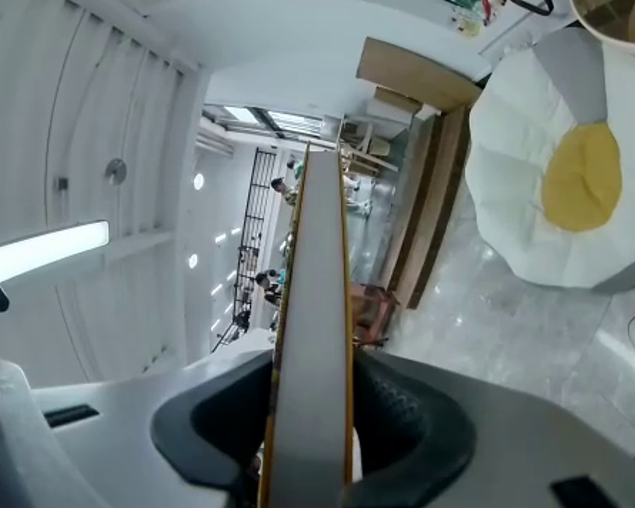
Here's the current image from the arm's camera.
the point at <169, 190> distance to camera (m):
2.3
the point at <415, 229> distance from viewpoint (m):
2.0
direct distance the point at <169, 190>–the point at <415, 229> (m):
2.8
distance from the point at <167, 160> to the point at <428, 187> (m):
2.9
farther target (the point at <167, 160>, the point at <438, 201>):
point at <167, 160>
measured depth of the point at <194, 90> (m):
2.0
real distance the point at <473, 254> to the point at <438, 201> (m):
0.6
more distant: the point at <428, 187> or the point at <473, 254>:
point at <428, 187>
